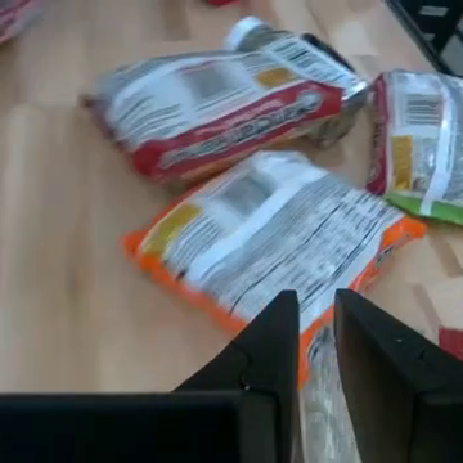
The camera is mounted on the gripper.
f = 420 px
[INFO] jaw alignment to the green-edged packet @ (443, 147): right: 10 cm, up: 2 cm
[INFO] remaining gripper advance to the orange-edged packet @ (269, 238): 10 cm
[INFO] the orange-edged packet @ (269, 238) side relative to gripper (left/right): left
